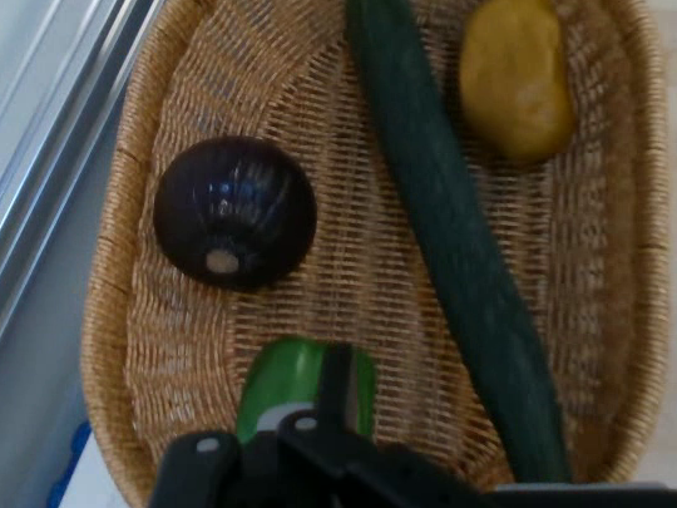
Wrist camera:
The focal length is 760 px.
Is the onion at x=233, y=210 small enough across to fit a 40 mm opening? no
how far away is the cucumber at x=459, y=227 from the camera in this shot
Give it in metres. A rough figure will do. It's 0.36 m away.
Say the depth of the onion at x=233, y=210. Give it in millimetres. 356 mm, roughly.
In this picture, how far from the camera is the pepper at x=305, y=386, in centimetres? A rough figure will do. 33 cm or so.
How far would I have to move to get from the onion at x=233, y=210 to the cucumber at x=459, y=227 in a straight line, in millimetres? It's about 106 mm.
